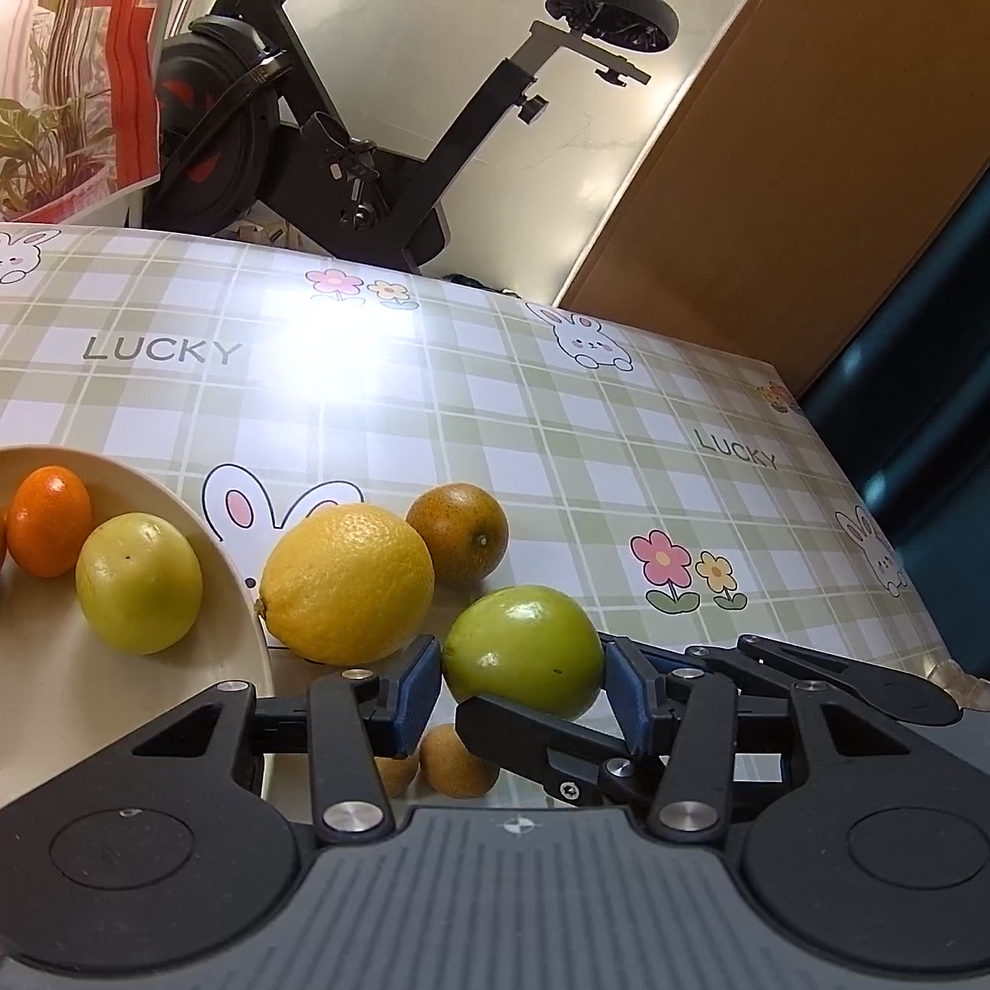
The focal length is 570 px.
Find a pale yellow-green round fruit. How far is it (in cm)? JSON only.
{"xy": [135, 572], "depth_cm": 14.2}
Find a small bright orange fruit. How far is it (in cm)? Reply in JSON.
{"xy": [51, 506], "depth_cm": 14.7}
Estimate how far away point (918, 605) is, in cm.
42.2
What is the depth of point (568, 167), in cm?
100.6
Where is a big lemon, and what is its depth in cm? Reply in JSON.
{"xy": [347, 582], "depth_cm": 17.0}
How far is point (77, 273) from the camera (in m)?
0.256
